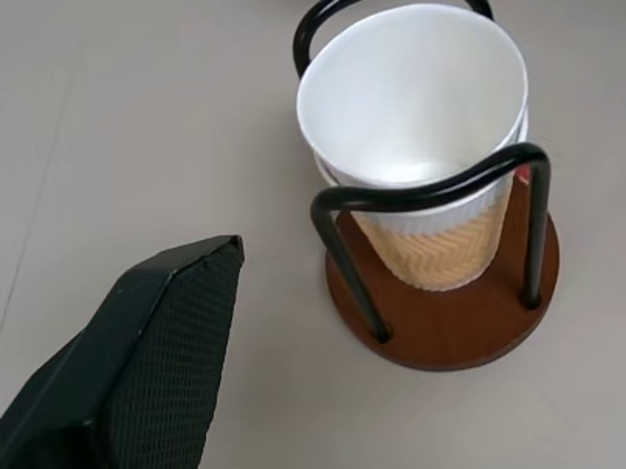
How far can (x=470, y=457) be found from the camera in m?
0.243

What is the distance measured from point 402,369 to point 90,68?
0.938 ft

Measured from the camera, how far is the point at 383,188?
0.175 meters

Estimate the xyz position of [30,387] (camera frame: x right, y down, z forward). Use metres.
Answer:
(-0.029, 0.016, 0.066)

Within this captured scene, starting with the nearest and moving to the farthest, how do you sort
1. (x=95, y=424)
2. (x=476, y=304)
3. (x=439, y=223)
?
(x=95, y=424) < (x=439, y=223) < (x=476, y=304)

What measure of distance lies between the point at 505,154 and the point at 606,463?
144 mm

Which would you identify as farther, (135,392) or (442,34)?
(442,34)

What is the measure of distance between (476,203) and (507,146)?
0.020m

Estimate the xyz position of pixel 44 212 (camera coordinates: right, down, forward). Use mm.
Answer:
(-152, -13, 363)

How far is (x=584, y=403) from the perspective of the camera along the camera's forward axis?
0.789ft

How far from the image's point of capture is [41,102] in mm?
406

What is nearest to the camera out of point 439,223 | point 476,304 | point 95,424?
point 95,424

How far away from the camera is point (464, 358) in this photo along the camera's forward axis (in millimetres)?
251

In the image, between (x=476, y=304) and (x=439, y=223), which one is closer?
(x=439, y=223)

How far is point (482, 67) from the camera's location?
0.199 m

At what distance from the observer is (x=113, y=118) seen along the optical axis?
38.3cm

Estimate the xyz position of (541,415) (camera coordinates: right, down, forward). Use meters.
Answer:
(0.093, 0.074, 0.243)

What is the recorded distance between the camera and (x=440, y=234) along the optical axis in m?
0.193

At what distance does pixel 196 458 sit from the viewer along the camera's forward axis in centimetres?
8.5

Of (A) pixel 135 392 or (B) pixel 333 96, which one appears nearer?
(A) pixel 135 392

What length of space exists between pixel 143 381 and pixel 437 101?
17.3 cm

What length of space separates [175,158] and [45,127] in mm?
99

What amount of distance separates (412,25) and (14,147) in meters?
0.289
